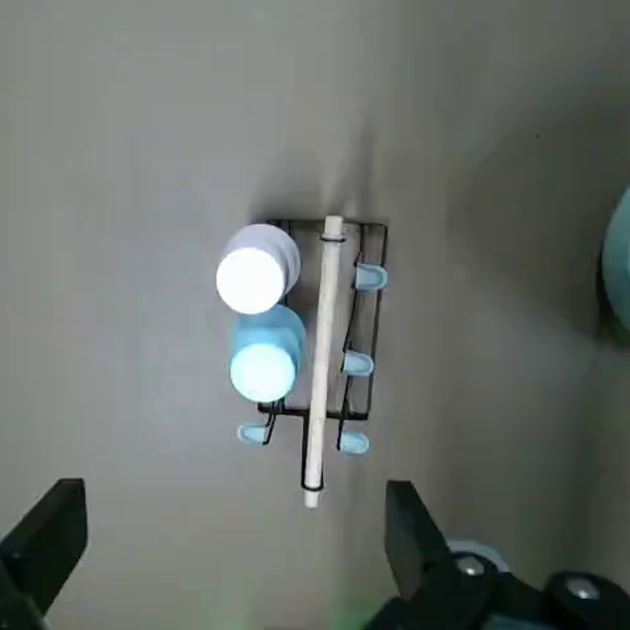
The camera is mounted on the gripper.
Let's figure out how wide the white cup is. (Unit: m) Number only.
0.063
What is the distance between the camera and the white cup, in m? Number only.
0.414
